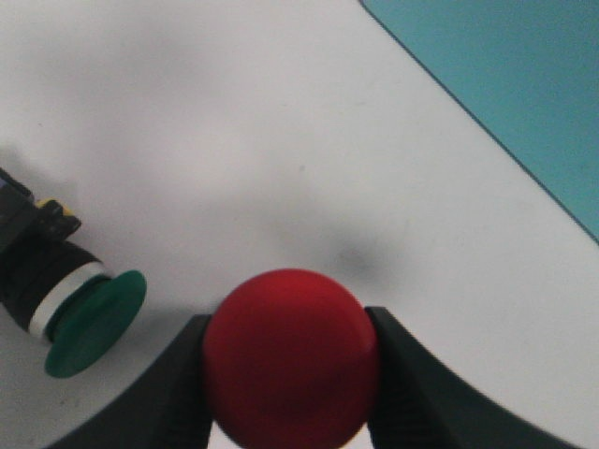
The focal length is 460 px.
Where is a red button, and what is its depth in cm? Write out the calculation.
Position in the image: (292, 354)
Opposite edges: (204, 359), (377, 359)
Size in pixels = 377 − 204 = 173 px
True size ≈ 3.3 cm
Distance = focal length × true size / size in pixels = 460 × 3.3 / 173 = 8.8 cm
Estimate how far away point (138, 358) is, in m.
0.164
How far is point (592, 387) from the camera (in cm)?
18.6
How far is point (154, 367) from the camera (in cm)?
8.3
